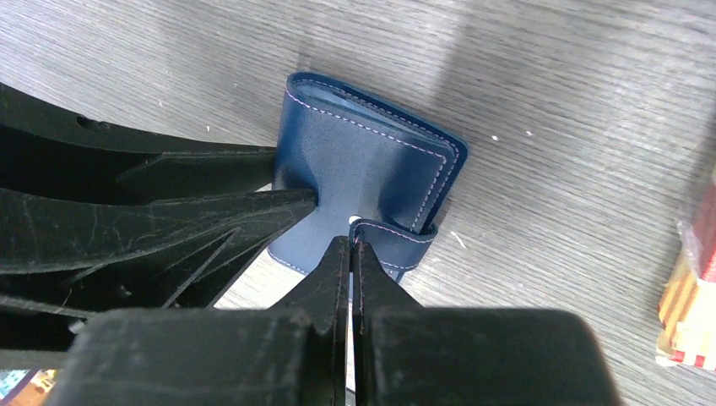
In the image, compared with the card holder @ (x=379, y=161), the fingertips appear lower.
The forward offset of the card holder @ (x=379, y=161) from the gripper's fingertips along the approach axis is 2.3 cm.
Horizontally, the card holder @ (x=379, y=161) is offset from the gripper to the right.
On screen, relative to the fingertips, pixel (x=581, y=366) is lower.
